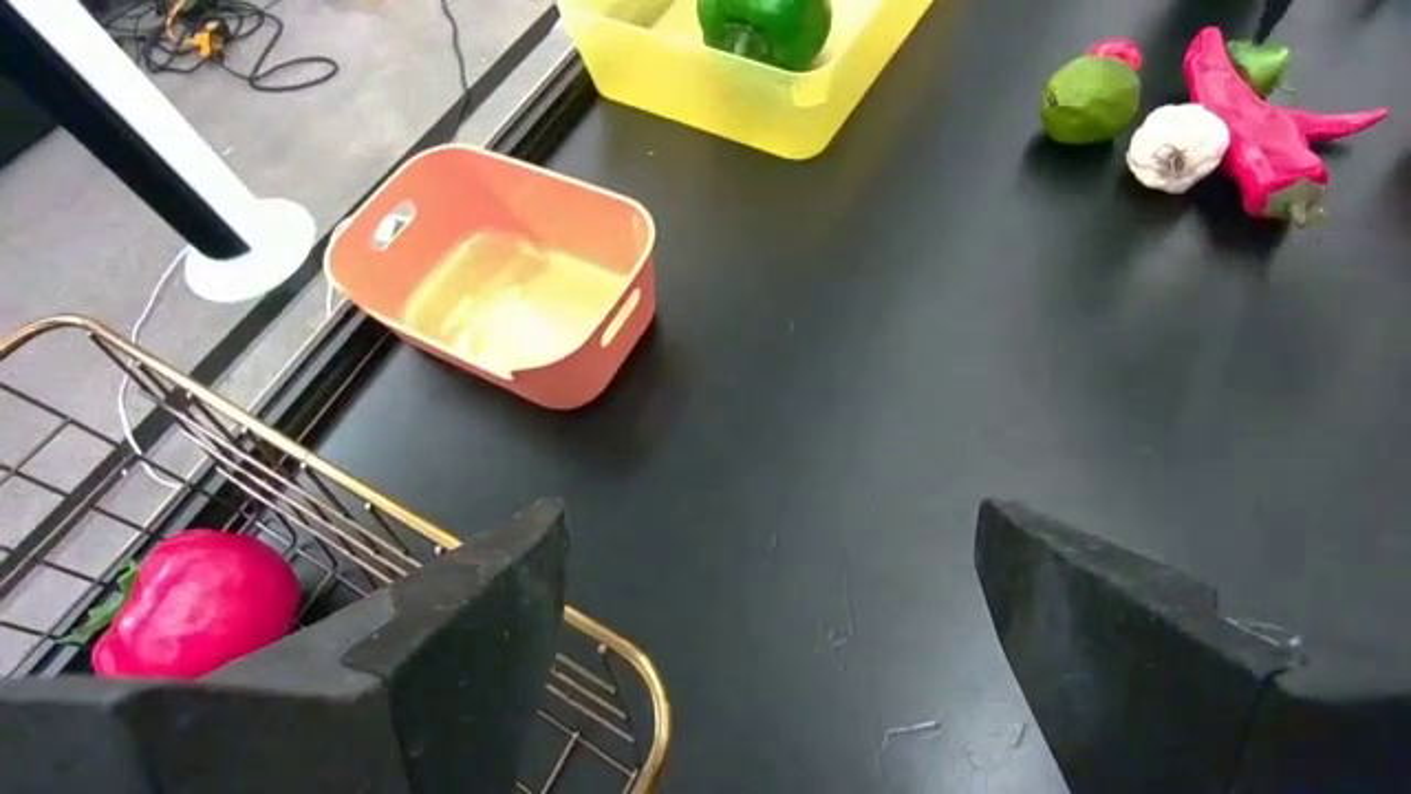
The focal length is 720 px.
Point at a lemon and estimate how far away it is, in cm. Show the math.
Position in the image: (1094, 87)
Edges: (1043, 99), (1138, 99)
Span in the image = 1138 - 1043 = 95 px
Actual span ≈ 4.8 cm
Distance = focal length × actual span / span in the image = 720 × 4.8 / 95 = 36.4 cm
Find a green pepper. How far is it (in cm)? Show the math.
Position in the image: (741, 34)
Edges: (704, 35), (827, 35)
Span in the image = 827 - 704 = 123 px
Actual span ≈ 7.6 cm
Distance = focal length × actual span / span in the image = 720 × 7.6 / 123 = 44.5 cm
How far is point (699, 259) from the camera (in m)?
0.400
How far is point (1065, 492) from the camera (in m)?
0.312
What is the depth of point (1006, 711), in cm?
27.3
